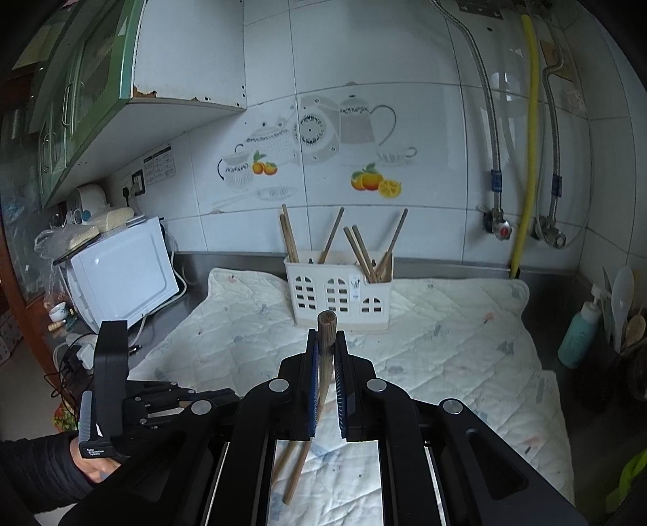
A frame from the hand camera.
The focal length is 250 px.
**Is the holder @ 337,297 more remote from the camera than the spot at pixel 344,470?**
yes

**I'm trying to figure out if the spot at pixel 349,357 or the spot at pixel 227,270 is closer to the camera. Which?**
the spot at pixel 349,357

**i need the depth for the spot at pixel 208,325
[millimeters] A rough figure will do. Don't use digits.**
five hundred twenty-one millimetres

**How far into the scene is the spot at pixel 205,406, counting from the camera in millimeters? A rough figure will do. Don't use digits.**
sixty-five millimetres

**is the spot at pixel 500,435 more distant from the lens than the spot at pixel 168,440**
yes

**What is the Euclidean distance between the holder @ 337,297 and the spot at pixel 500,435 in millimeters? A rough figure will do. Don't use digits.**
three hundred fifty-six millimetres

